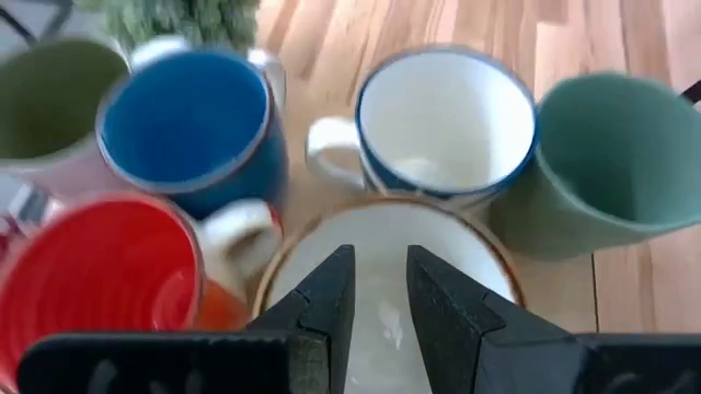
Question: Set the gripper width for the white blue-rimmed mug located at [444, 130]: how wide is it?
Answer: approximately 8 centimetres

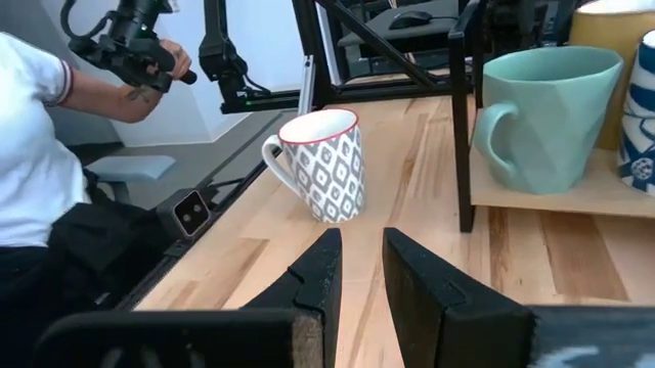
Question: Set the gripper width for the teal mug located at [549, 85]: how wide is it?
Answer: approximately 8 centimetres

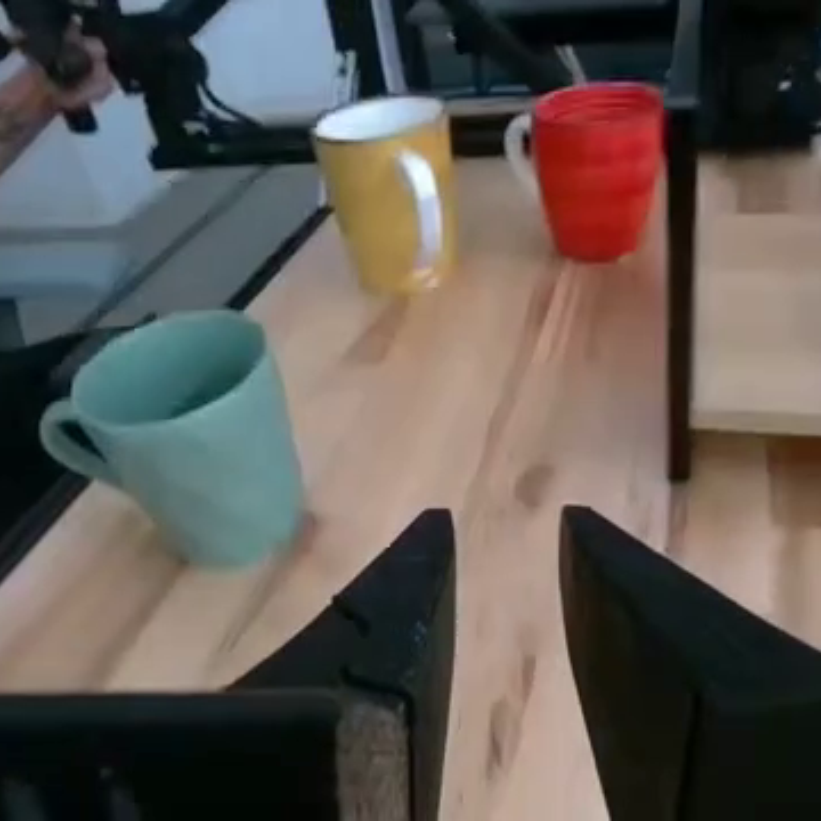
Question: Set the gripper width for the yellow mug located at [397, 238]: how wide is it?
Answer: approximately 8 centimetres

